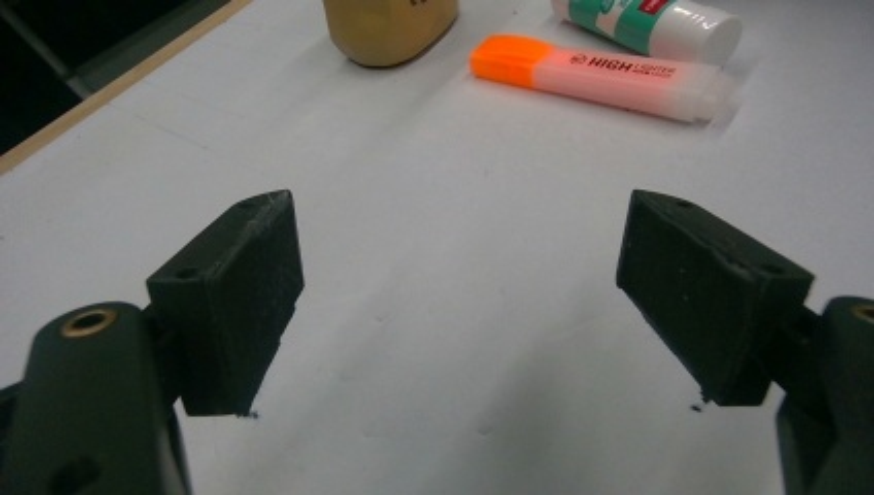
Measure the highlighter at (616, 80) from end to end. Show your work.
Physical size ≈ 12.0 cm
Endpoints: (470, 58), (729, 98)
Size in pixels = √((729 − 470)² + (98 − 58)²) = 262 px
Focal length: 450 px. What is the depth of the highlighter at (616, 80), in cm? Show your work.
Distance = focal length × physical size ÷ size in pixels = 450 × 12.0 ÷ 262 = 20.6 cm
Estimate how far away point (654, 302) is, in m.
0.094
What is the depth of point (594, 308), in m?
0.144
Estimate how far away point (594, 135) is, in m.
0.193
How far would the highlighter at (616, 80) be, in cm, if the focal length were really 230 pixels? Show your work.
Distance = focal length × physical size ÷ size in pixels = 230 × 12.0 ÷ 262 = 10.5 cm
